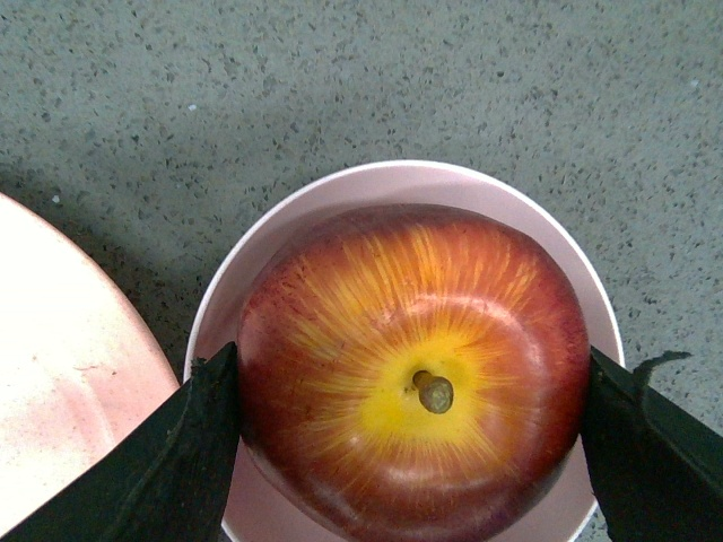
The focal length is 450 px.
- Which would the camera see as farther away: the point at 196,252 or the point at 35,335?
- The more distant is the point at 196,252.
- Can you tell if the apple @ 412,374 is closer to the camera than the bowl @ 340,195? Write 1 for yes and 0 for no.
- 1
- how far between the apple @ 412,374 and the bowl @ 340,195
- Estimated: 59mm.
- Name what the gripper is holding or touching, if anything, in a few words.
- a red and yellow apple
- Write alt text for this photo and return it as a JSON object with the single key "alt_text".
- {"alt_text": "A red and yellow apple between two black gripper fingers, above a pale pink bowl on a speckled grey surface."}
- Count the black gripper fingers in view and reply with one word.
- Two
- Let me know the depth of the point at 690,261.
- The point at 690,261 sits about 192mm away.
